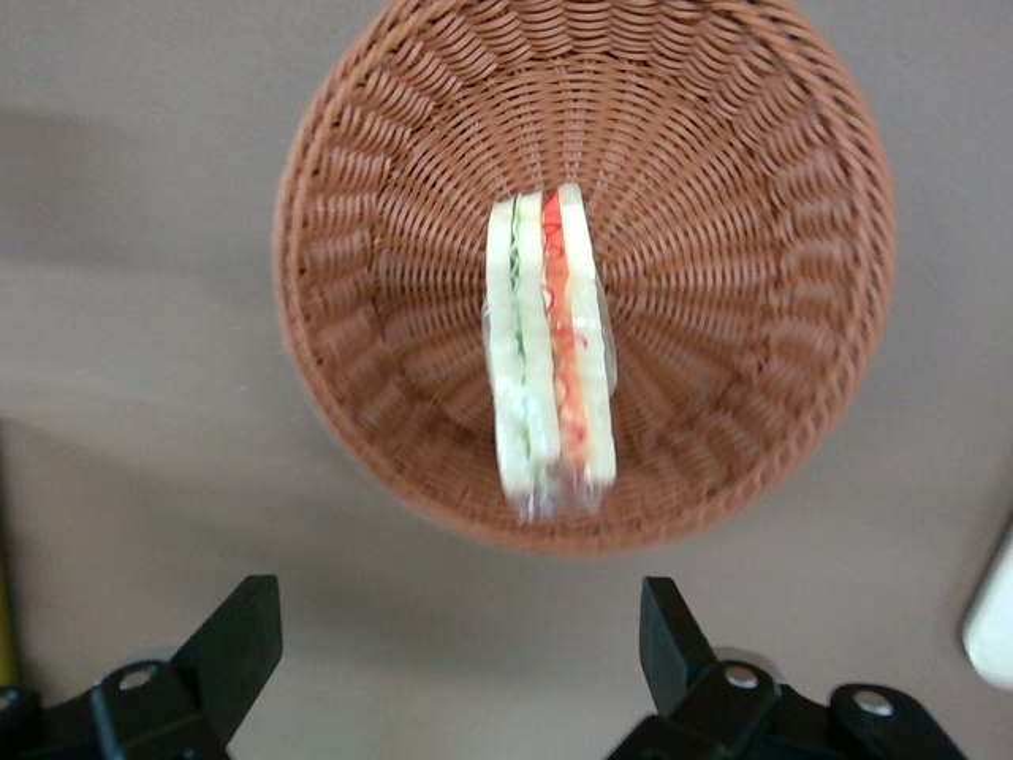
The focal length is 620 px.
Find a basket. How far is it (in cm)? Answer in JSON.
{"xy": [744, 238], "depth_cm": 31.9}
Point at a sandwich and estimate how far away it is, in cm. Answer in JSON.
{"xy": [546, 353], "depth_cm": 26.0}
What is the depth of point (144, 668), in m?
0.107
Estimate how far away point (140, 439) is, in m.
0.403
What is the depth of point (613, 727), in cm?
45.3
